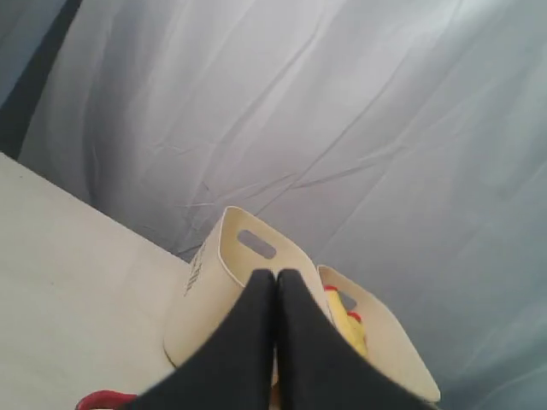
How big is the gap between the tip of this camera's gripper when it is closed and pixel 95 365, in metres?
0.41

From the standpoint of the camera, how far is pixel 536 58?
0.81m

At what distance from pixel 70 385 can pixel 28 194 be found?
32.1 centimetres

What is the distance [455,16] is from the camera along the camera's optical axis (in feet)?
2.57

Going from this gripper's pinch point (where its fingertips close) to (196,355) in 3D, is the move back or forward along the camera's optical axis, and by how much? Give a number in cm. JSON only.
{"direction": "back", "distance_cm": 4.5}

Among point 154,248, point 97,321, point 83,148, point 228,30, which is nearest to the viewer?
point 97,321

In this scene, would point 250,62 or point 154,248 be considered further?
point 250,62

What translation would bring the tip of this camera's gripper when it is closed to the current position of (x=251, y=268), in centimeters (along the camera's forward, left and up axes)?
(60.4, 3.7, -11.1)

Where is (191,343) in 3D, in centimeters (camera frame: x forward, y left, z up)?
(50.0, 9.5, -18.7)

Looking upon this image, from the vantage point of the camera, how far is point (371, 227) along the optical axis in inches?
35.85

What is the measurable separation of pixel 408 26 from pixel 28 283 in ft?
2.40

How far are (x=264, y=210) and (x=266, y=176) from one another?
3.02 inches

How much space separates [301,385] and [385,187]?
851 mm

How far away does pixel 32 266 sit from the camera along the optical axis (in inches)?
20.04

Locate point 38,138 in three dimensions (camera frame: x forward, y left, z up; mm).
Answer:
(943, 519, 105)

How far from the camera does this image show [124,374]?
463 mm

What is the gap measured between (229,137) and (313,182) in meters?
0.20

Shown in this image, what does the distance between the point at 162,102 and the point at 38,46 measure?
1.248 ft

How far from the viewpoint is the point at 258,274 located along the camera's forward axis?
111mm

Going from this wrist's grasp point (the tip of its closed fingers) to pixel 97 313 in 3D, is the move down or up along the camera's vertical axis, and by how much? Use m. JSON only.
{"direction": "down", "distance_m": 0.122}

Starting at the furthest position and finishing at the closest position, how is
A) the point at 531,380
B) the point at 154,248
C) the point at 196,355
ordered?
the point at 531,380
the point at 154,248
the point at 196,355

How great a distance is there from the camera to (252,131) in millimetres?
840

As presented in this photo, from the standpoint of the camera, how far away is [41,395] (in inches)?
15.14

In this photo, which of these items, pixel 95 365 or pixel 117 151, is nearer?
pixel 95 365

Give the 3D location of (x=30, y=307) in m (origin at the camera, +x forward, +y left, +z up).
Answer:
(0.458, 0.260, -0.131)

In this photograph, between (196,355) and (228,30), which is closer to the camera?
(196,355)

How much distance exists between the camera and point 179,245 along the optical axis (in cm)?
91.6
